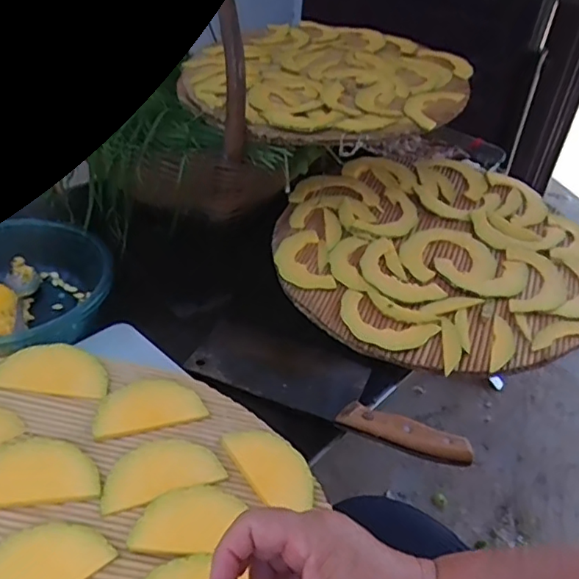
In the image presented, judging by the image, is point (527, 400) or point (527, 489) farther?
point (527, 400)

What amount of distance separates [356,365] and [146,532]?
31.3cm

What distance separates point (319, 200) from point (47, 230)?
1.253 feet

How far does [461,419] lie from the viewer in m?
1.185

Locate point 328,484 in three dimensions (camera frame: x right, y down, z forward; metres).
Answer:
(0.069, 0.350, 1.050)

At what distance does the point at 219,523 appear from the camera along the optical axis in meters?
0.426

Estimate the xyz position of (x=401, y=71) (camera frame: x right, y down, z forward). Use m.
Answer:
(0.174, -0.339, 0.911)

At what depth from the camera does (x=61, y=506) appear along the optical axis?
1.417 ft

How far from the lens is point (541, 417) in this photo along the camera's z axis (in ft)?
3.911

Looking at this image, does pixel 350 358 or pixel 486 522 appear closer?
pixel 350 358

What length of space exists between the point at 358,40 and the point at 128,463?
83.1cm

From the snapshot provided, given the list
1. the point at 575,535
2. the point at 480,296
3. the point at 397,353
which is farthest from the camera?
the point at 575,535

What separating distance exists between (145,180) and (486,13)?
92.0cm

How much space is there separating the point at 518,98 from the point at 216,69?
82.0cm

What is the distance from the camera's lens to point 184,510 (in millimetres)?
437

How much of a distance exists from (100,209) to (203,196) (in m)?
0.142

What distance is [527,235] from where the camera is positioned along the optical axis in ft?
2.720

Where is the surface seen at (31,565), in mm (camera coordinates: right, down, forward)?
(-175, 187, 397)

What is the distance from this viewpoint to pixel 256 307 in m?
0.739

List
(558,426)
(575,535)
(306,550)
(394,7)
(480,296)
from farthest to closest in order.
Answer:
(394,7) → (558,426) → (575,535) → (480,296) → (306,550)

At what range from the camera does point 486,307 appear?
0.729 metres

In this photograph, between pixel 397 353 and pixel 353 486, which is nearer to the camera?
pixel 397 353

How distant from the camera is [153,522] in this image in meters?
0.430
